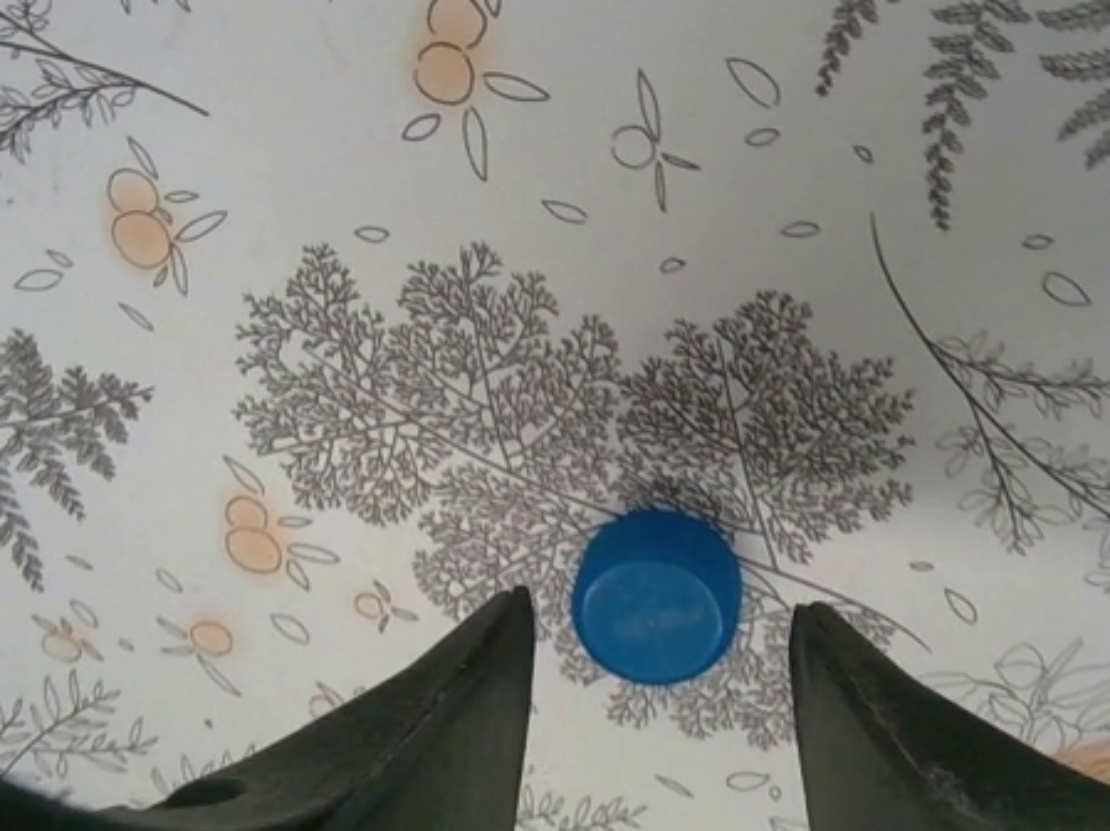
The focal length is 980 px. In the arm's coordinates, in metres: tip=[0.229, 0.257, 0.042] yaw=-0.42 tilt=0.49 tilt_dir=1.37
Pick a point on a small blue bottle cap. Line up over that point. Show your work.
Small blue bottle cap: pixel (658, 572)
Where the gripper would land: (675, 563)
Error right in the image ≈ -0.004 m
Error up in the image ≈ -0.002 m
Image right, in the arm's axes = (cos(yaw), sin(yaw)) = (cos(-0.42), sin(-0.42)) = (0.913, -0.408)
Image up, in the arm's axes = (-sin(yaw), cos(yaw)) = (0.408, 0.913)
Move = error right × image right + error up × image up = -0.004 × (0.913, -0.408) + (-0.002) × (0.408, 0.913) = (-0.004, 0.000) m
New position = tip + move = (0.229, 0.257) + (-0.004, 0.000) = (0.225, 0.257) m
Distance to move = √((-0.004)² + 0.000²) = 0.004 m
Lined up before the move (within 0.02 m)? 0.004 < 0.02, so yes
